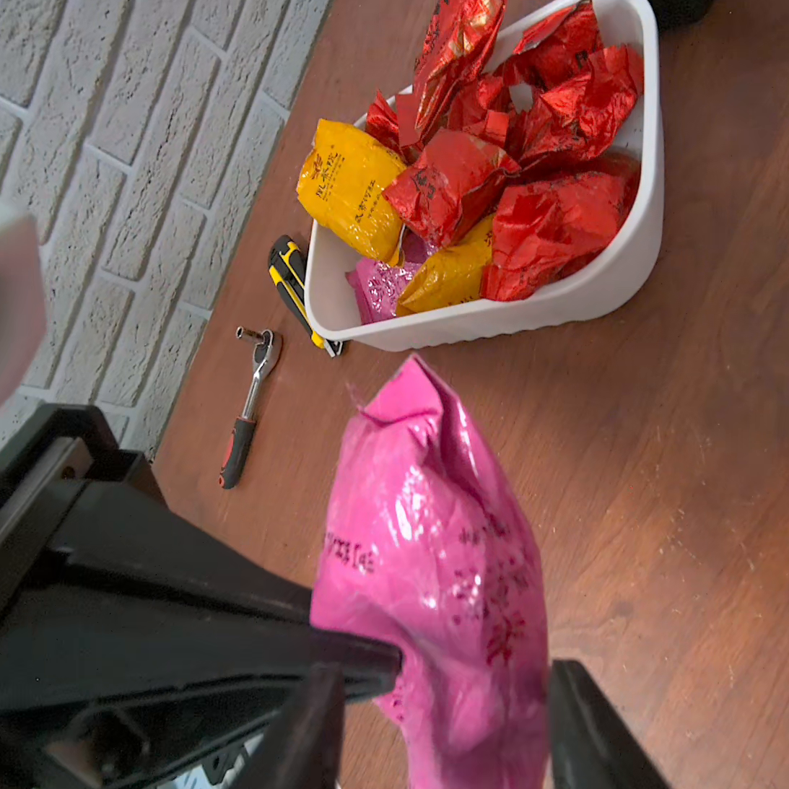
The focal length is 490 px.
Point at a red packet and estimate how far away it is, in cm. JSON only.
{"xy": [450, 187], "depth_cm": 25.1}
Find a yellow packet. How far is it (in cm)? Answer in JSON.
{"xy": [353, 166], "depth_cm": 31.8}
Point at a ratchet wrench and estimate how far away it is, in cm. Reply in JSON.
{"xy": [266, 341], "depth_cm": 47.7}
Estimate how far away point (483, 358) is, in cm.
32.8
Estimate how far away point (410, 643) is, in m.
0.112
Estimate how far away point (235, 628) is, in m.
0.105
